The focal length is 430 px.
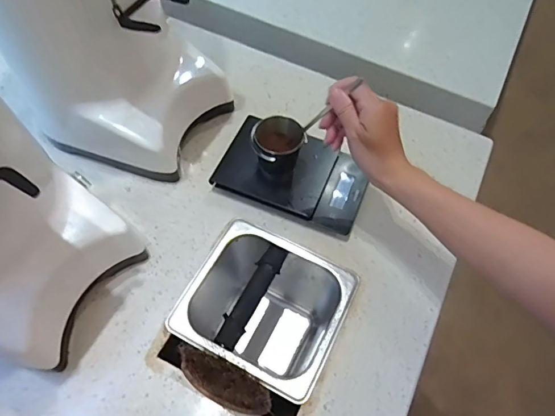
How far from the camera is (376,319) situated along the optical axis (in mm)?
491

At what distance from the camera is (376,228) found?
1.785ft

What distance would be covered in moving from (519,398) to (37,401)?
46.81 inches

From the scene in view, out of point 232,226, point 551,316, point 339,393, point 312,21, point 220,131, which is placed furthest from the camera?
point 312,21

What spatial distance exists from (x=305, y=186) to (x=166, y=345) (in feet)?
0.83

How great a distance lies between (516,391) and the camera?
3.810 ft

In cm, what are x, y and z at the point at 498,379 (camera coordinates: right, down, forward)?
(61.4, 47.7, 119.0)

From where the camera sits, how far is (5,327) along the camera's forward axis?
0.40 meters

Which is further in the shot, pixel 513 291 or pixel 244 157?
pixel 244 157

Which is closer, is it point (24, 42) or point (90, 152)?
point (24, 42)

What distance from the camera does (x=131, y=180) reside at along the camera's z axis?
1.863 ft

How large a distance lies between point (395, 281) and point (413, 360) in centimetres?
9.1

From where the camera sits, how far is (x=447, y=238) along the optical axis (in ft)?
1.34

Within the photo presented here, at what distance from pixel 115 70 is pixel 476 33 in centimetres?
58.6

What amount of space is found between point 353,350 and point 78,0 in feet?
1.51

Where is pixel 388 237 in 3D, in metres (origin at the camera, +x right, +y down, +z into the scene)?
(0.138, 0.037, 0.537)

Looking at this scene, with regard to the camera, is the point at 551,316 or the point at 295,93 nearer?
the point at 551,316

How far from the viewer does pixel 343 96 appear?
1.409ft

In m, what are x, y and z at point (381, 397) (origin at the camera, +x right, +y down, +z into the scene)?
(0.109, 0.197, 0.447)

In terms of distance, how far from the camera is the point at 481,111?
2.155ft

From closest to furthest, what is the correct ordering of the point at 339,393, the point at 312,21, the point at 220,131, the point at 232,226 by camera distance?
the point at 339,393
the point at 232,226
the point at 220,131
the point at 312,21

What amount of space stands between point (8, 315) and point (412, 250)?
17.44 inches

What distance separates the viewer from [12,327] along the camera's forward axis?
40.6 centimetres
